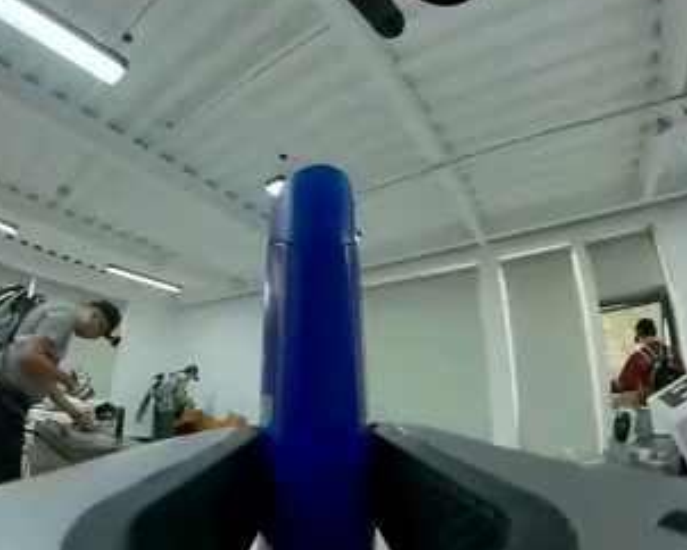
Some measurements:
From the lens, the spot at (42,60) is about 1.46 m away.
Measured from the camera, the closer of the spot at (133,323) and the spot at (508,21) is the spot at (508,21).
Measured point to point, the spot at (53,112) and the spot at (78,148) are 0.60 m apart.
The picture puts the spot at (64,235) at a depth of 3.47 m.
